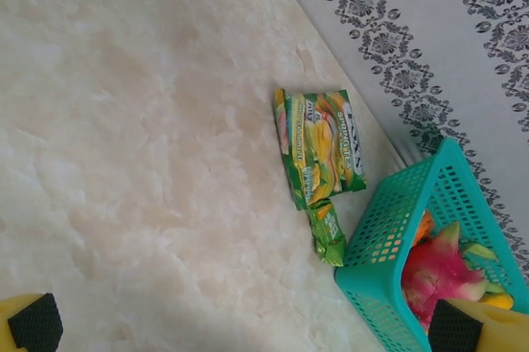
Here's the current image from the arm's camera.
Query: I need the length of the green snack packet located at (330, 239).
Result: ~76 mm
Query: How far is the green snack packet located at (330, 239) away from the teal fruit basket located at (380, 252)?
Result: ~57 mm
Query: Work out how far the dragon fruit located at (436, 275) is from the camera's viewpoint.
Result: ~460 mm
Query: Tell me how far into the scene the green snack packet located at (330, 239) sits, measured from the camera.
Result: ~439 mm
